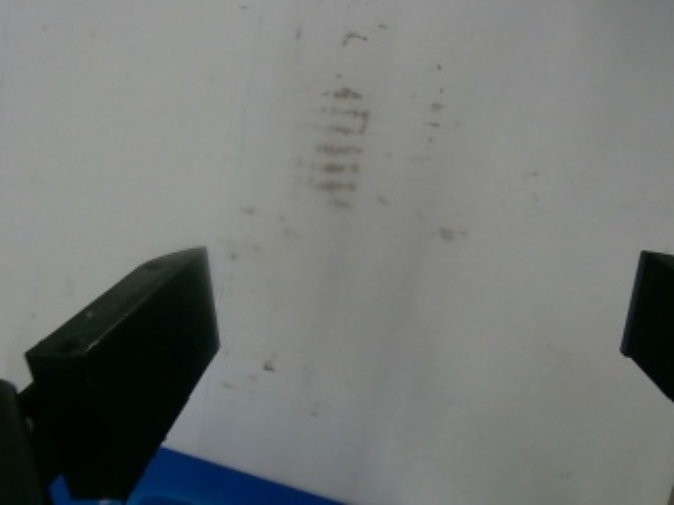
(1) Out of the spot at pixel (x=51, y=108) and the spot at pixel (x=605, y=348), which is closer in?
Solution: The spot at pixel (x=605, y=348).
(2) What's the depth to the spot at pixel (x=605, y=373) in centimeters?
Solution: 25.7 centimetres.
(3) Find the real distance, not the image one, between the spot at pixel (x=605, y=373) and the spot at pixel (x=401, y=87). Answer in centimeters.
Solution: 20.9 centimetres.
